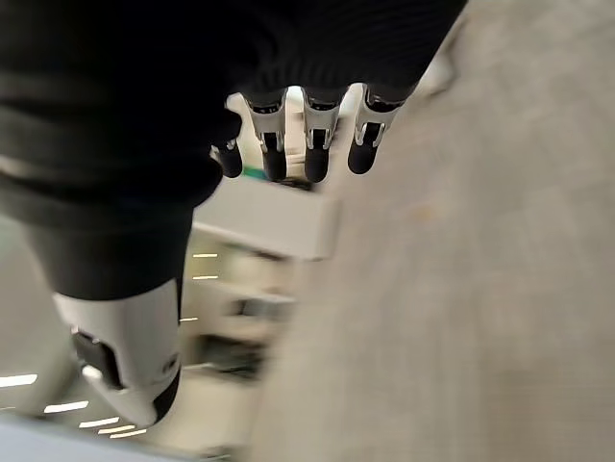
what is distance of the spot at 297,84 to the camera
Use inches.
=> 3.7
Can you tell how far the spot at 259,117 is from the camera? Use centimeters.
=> 16.2
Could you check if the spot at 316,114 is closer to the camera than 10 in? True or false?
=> true
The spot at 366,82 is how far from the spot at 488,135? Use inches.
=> 40.0
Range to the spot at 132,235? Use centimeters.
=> 6.7
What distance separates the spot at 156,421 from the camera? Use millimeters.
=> 153
